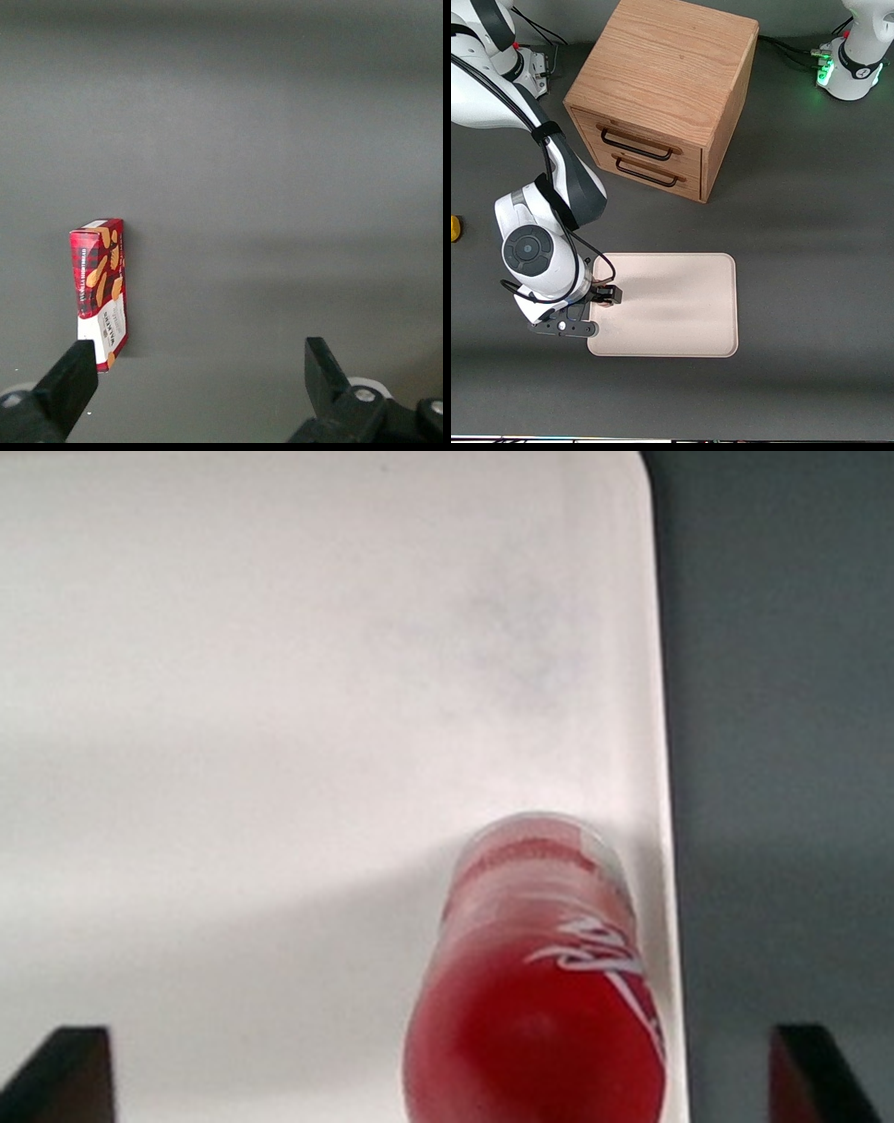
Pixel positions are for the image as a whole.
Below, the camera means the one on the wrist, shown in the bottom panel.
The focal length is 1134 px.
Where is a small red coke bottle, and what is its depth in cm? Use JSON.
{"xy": [538, 1089], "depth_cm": 18.9}
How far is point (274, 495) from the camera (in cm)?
31.8
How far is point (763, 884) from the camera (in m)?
0.327
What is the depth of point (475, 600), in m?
0.320
